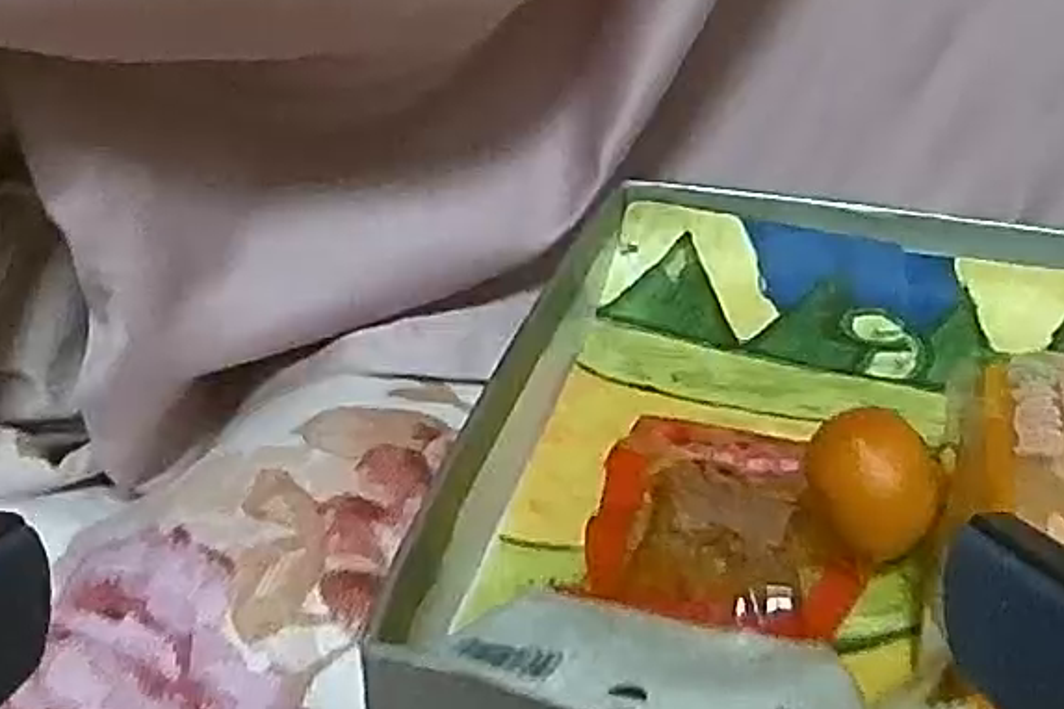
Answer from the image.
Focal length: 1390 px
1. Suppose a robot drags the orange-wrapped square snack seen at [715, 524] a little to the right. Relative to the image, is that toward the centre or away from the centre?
away from the centre
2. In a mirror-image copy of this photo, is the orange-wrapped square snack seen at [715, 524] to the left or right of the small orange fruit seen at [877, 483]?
right
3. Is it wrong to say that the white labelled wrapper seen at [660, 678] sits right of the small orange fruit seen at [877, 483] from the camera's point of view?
yes
